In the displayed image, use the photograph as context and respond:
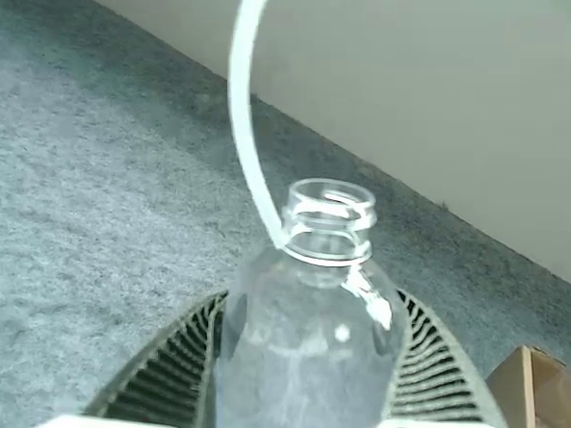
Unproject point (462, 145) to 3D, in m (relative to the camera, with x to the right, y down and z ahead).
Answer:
(0.169, -0.065, 0.409)

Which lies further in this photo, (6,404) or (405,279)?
(405,279)

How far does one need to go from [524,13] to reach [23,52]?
1.386 feet

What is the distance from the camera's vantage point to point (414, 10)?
381 millimetres

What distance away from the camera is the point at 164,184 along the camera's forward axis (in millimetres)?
313

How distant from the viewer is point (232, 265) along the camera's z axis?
275mm

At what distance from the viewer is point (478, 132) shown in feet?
1.305

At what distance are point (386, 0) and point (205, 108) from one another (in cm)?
19.4

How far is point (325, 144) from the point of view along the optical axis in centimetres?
45.6

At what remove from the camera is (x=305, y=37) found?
1.433 ft

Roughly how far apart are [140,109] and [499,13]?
31.1 centimetres

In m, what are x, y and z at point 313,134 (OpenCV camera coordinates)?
(0.030, -0.086, 0.464)

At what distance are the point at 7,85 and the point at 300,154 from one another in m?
0.246

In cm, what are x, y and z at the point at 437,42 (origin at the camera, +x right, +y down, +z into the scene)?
(13.5, -15.3, 38.3)

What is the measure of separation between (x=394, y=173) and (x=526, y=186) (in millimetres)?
123

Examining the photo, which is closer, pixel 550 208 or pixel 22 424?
pixel 22 424

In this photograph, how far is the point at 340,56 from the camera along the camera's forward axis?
16.88 inches

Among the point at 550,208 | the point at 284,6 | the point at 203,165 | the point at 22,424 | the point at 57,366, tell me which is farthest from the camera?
the point at 284,6

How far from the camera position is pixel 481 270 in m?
0.375

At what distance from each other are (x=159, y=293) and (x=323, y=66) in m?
0.299

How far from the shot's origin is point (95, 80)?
0.391 m

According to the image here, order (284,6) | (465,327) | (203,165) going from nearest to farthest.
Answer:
(465,327) → (203,165) → (284,6)

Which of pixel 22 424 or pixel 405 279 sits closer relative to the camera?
pixel 22 424
